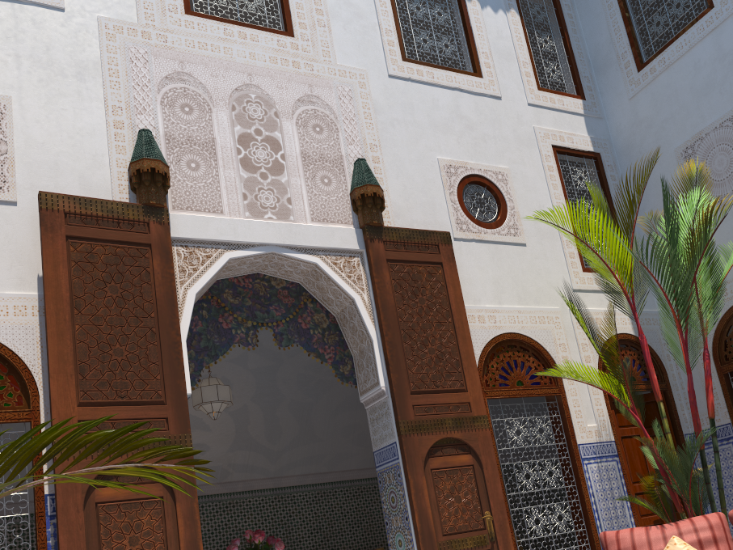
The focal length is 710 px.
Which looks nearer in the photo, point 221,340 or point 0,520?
point 221,340

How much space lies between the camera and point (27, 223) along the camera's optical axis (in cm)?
329

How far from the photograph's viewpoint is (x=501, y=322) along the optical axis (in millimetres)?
4304

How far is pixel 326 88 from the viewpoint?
175 inches

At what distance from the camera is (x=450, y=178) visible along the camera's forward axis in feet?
15.1

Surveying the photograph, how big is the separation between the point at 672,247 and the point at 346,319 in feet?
5.72

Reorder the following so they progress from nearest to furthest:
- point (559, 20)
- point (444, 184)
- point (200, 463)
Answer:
point (200, 463)
point (444, 184)
point (559, 20)

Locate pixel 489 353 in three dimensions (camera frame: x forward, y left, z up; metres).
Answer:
(4.19, -0.73, -0.47)

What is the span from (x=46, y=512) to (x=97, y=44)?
2370 millimetres

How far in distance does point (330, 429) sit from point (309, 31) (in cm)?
314

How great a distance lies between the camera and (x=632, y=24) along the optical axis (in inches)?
216

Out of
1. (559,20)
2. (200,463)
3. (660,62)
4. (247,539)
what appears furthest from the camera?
(559,20)

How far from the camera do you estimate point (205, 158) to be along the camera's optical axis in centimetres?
385

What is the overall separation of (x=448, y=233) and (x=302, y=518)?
2756mm

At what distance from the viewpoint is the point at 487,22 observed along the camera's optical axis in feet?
17.7

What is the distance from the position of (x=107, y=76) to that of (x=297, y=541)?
3629 mm

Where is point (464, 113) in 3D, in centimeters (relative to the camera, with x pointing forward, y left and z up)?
(490, -65, 105)

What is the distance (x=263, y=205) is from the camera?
12.8 ft

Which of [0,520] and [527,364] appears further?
[0,520]

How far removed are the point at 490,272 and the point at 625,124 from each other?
6.07 ft

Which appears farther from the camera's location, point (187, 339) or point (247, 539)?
point (247, 539)

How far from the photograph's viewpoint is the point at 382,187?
4317 mm

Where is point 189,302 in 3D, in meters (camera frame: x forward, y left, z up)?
(3.46, 0.86, -0.14)
